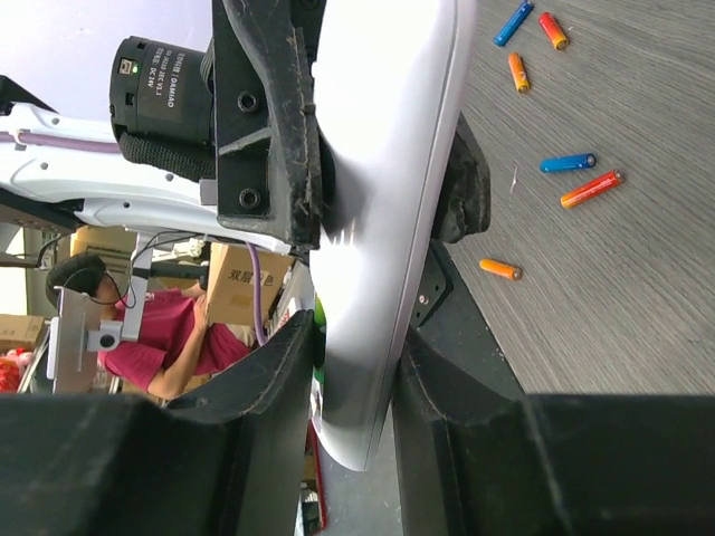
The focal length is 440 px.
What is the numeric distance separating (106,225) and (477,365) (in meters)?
0.355

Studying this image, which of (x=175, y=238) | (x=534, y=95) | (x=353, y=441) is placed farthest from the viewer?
(x=175, y=238)

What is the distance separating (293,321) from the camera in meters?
0.129

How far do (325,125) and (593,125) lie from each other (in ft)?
0.983

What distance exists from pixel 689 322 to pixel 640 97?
0.148 metres

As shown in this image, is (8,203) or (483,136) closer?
(8,203)

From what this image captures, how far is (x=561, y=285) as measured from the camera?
0.314m

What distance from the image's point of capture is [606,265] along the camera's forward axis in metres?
0.284

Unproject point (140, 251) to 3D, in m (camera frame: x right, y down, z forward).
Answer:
(-0.381, -0.028, 0.757)

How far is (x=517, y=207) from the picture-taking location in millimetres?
367

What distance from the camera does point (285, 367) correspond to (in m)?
0.092

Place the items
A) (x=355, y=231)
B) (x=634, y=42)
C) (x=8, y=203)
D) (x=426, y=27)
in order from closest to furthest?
(x=426, y=27) → (x=355, y=231) → (x=634, y=42) → (x=8, y=203)

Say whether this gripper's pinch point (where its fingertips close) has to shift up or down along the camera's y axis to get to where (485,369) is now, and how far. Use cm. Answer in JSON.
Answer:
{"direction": "down", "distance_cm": 6.7}

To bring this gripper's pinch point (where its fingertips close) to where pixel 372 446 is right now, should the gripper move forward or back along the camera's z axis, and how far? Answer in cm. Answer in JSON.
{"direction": "back", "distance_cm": 1.8}

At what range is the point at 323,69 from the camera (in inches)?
3.17

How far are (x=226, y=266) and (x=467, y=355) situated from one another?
64.6 cm

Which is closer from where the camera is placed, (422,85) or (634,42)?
(422,85)

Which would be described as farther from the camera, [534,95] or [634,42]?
[534,95]

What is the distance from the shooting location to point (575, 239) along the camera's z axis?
12.14 inches

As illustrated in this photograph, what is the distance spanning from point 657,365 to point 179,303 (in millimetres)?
1884

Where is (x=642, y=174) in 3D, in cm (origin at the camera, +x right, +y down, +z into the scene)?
(17.8, -5.8, 27.1)

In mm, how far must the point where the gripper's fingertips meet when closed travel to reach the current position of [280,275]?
821

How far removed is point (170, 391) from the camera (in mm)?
1636

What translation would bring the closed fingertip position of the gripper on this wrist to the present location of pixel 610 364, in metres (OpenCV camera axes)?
(0.159, 0.042, 0.121)

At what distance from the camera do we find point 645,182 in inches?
10.59

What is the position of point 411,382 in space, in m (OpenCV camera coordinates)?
(0.010, 0.023, 0.086)

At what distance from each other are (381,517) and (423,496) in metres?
0.464
